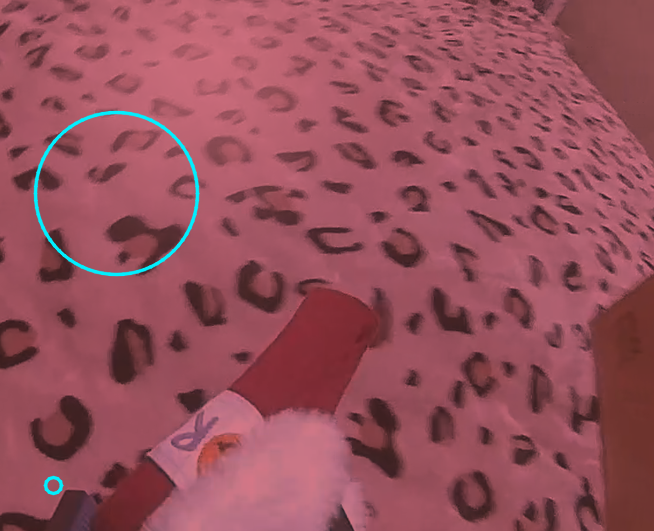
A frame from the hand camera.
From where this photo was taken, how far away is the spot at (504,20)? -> Roughly 38.9 in.
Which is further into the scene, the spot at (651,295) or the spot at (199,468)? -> That would be the spot at (651,295).
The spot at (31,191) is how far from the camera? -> Its depth is about 11.9 in.
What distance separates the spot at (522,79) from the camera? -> It's about 30.0 in away.
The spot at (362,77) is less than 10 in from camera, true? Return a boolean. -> False
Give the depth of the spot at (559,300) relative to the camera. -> About 17.1 in.
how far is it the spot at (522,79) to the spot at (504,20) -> Looks like 12.8 in.
